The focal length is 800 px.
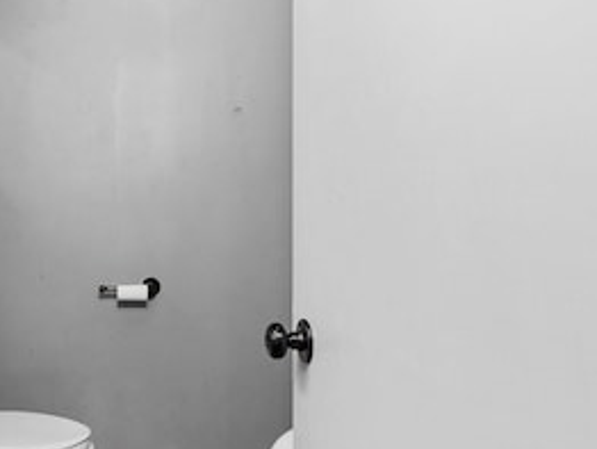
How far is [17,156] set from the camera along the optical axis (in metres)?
2.61

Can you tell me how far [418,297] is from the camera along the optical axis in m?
0.81

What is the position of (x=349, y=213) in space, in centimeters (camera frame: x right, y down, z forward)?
(6, -1, 99)

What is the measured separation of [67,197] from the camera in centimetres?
266

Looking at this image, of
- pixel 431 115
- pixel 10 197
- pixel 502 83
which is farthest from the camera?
pixel 10 197

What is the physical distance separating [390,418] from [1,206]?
81.5 inches

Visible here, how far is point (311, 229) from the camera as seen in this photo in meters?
1.15

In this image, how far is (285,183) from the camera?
2835mm

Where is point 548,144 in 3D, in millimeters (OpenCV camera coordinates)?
(167, -55, 602)

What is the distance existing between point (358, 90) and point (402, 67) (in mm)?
124

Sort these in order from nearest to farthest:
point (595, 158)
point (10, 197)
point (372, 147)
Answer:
point (595, 158) < point (372, 147) < point (10, 197)

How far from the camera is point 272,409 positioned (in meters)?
2.84

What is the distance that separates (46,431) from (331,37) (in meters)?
1.56

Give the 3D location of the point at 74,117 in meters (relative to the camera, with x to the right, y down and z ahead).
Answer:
(-0.77, -0.37, 2.66)

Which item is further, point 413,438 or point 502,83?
point 413,438

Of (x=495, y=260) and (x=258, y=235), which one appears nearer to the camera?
(x=495, y=260)

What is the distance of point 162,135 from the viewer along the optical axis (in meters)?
2.74

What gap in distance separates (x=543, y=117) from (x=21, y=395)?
2395 millimetres

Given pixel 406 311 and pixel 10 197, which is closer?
pixel 406 311

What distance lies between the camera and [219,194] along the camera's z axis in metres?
2.79

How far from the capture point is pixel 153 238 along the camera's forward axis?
108 inches

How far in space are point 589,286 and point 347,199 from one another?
462 millimetres

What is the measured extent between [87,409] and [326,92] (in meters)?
1.96
